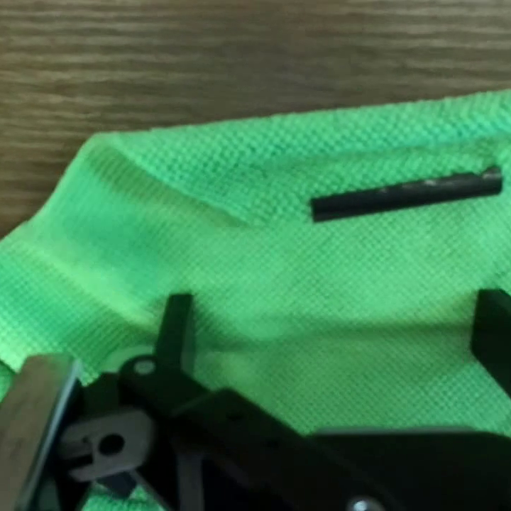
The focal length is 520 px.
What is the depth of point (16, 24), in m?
0.139
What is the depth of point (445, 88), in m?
0.144
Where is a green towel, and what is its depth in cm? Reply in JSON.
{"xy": [319, 277], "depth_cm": 15.1}
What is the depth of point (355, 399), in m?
0.160
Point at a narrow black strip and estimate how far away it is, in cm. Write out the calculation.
Location: (406, 194)
Endpoints: (311, 212), (503, 179)
Size in pixels = √((503 − 311)² + (212 − 179)²) = 195 px
Physical size ≈ 5.4 cm
Depth = focal length × physical size ÷ size in pixels = 520 × 5.4 ÷ 195 = 14.4 cm
